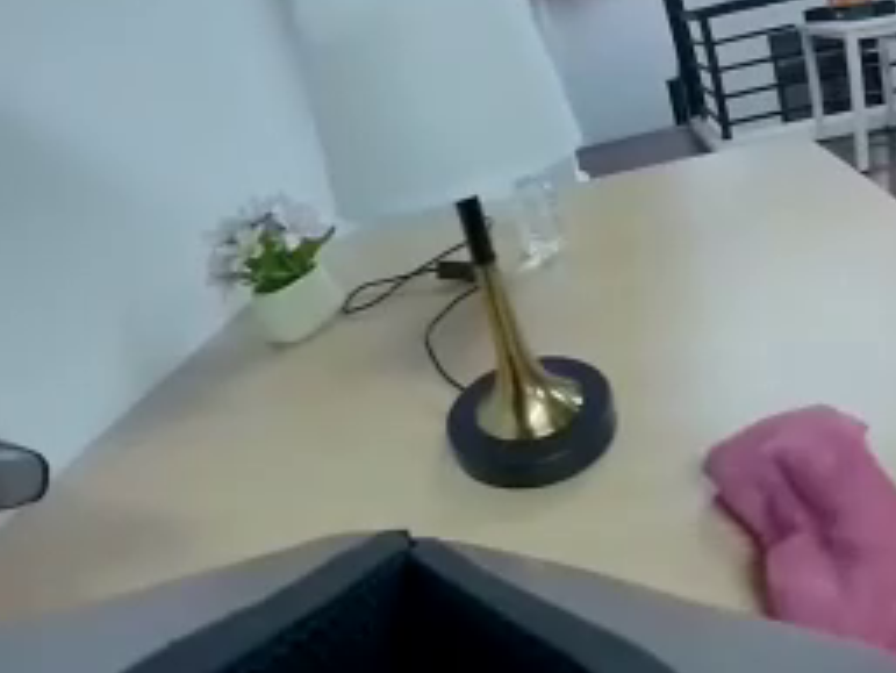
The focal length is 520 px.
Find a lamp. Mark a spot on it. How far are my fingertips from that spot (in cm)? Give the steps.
Where the fingertips would meet: pixel (383, 523), depth ~ 10.7 cm
Lamp: pixel (437, 95), depth ~ 24.5 cm
Forward = object depth - fingertip depth = 24.5 - 10.7 = 13.8 cm
Right of the fingertips ~ 1.8 cm
Down from the fingertips ~ -14.0 cm
Straight-line distance = sqrt(forward**2 + right**2 + down**2) = sqrt(13.8**2 + 1.8**2 + (-14.0)**2) = 19.7 cm
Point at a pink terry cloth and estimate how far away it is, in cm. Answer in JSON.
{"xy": [862, 566], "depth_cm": 16.5}
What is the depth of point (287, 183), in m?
1.139
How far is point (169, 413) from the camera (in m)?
0.643
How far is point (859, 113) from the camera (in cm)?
217.5
